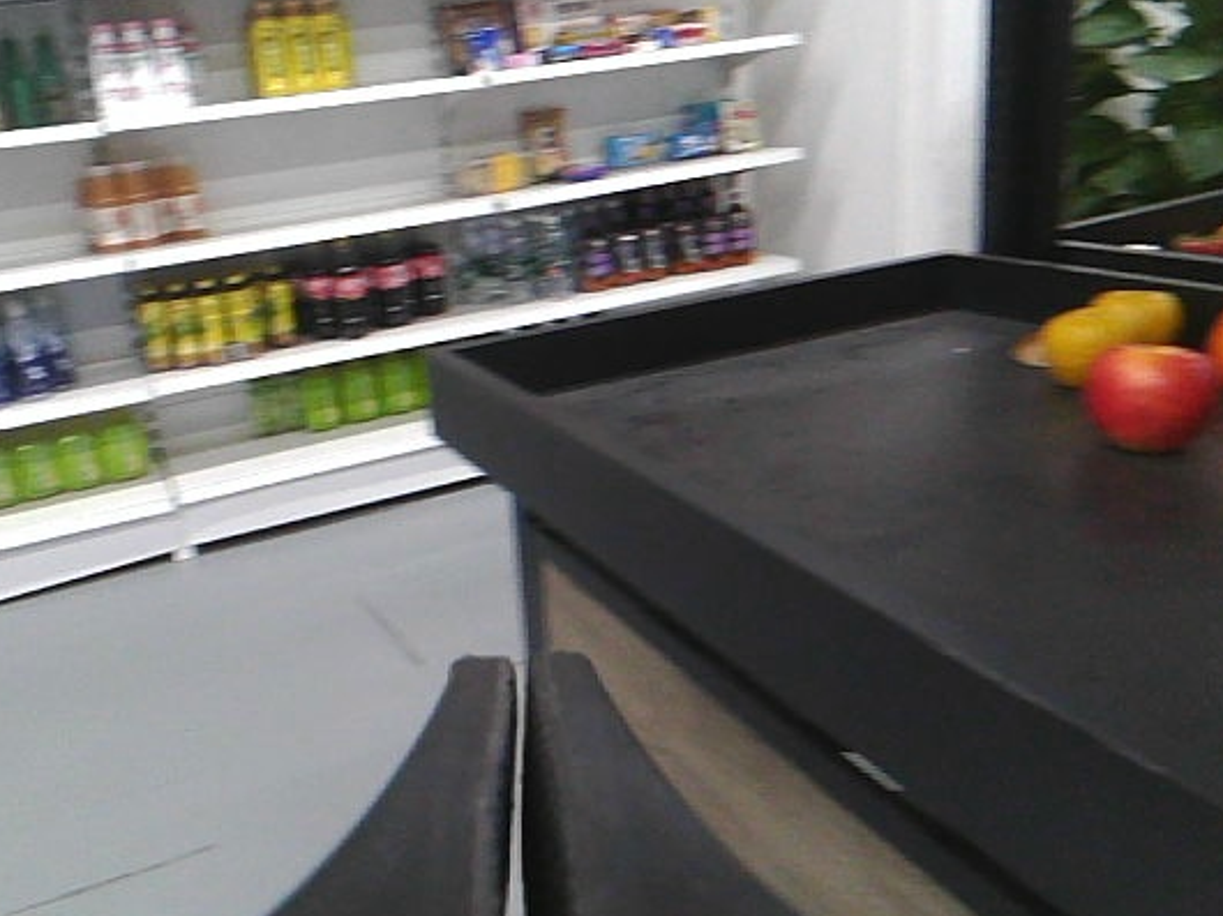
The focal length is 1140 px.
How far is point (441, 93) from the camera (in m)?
3.022
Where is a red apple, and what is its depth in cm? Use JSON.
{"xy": [1150, 395], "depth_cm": 89.8}
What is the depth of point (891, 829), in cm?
72.1
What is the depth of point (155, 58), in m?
2.560
